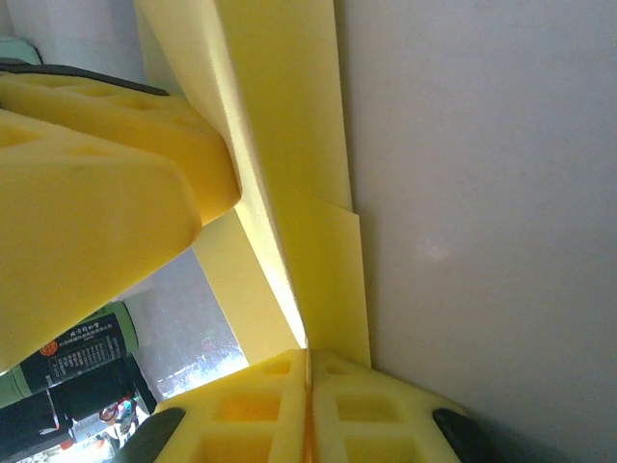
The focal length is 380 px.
Identify whether the green bottle at (x=103, y=338) is left or right of the gripper in the image. Confirmed: left.
how far do I still have to push forward to be even with the green bottle at (x=103, y=338)
Report lengths in inches. No need to be exact. 7 inches from the fingertips.
